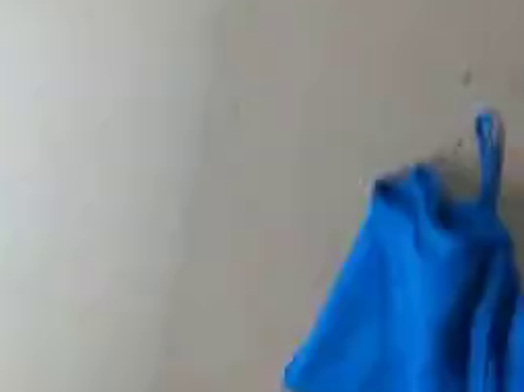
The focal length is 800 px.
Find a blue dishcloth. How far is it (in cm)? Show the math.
Position in the image: (421, 353)
Edges: (311, 330), (523, 283)
Size in the image = √((523 − 311)² + (330 − 283)²) = 217 px
True size ≈ 11.5 cm
Depth = focal length × true size ÷ size in the image = 800 × 11.5 ÷ 217 = 42.4 cm
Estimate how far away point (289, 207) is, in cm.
42.4
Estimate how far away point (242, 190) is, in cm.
42.3
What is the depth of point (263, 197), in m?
0.42
